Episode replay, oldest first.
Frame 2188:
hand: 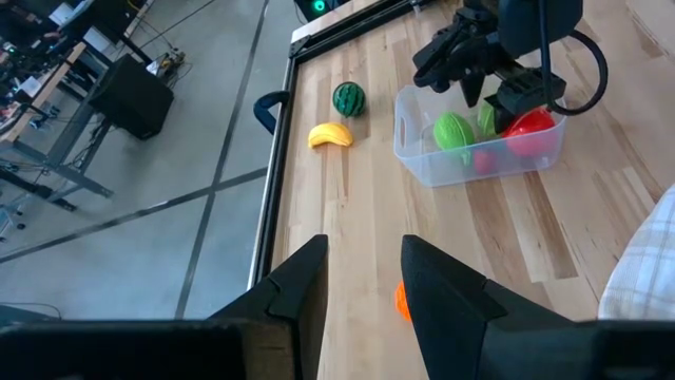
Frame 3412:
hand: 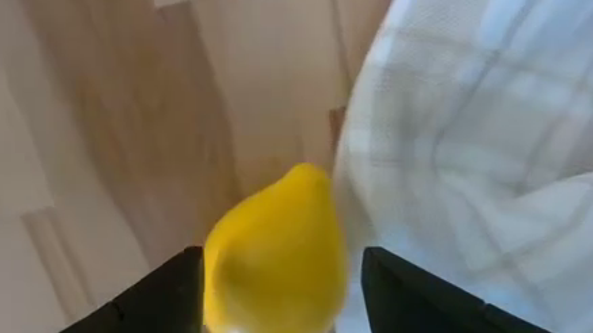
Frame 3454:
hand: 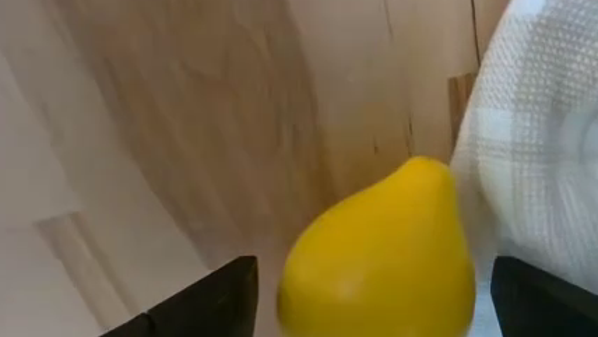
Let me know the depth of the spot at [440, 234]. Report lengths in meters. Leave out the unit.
0.09
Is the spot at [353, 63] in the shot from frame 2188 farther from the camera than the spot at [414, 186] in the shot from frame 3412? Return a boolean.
True
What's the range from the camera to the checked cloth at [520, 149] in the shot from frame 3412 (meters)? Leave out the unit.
0.14
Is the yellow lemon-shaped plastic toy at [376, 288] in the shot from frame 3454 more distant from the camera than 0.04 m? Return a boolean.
True
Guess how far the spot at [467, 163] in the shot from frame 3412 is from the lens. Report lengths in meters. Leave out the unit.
0.14
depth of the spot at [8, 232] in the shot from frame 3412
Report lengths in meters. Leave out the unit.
0.13
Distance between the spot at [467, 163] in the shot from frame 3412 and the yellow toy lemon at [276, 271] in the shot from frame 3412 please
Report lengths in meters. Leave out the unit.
0.07
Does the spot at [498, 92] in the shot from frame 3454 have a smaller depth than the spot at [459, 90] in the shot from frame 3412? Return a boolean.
True
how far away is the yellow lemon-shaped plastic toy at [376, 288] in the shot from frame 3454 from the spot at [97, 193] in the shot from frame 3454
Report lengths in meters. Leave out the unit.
0.07
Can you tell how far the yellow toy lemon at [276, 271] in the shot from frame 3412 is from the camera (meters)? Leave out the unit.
0.12
